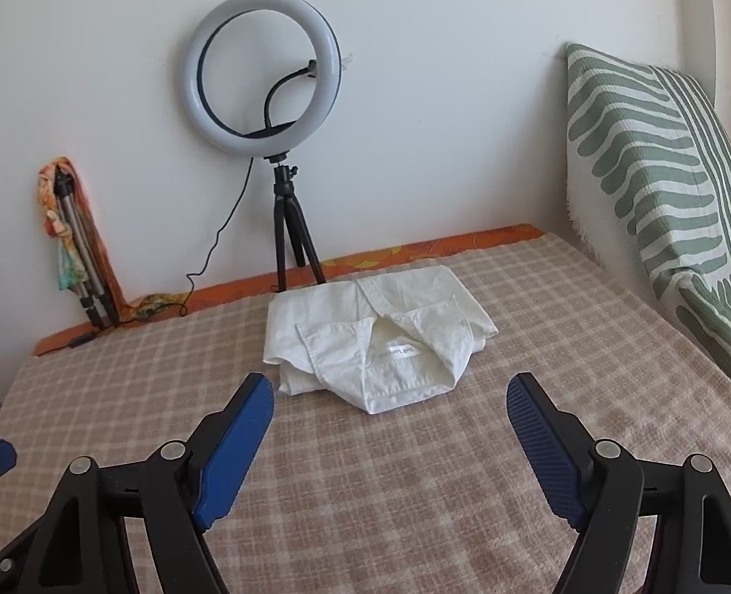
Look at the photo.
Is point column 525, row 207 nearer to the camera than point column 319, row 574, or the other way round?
point column 319, row 574
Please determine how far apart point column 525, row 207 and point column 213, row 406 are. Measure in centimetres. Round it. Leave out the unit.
68
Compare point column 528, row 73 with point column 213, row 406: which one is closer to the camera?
point column 213, row 406
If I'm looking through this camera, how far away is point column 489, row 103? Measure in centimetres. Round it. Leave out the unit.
55
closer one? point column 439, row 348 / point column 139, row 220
point column 439, row 348
